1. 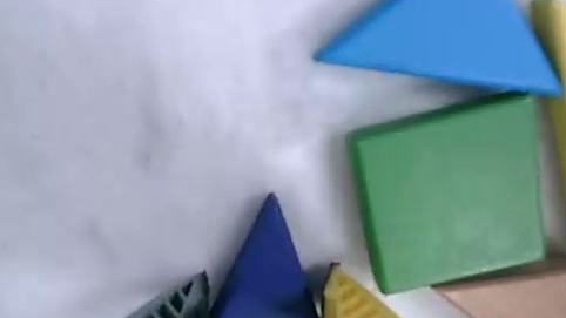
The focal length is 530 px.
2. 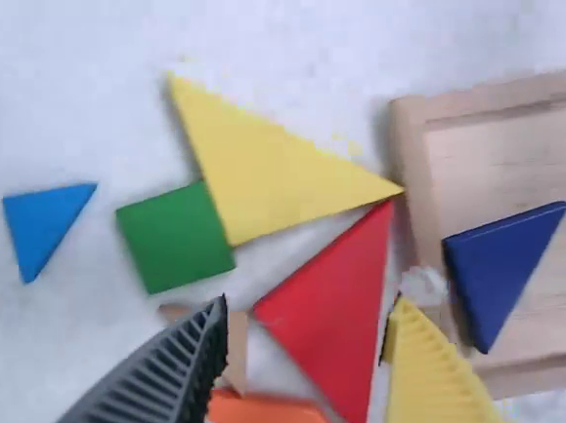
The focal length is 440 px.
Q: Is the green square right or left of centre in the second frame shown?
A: left
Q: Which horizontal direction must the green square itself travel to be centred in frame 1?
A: left
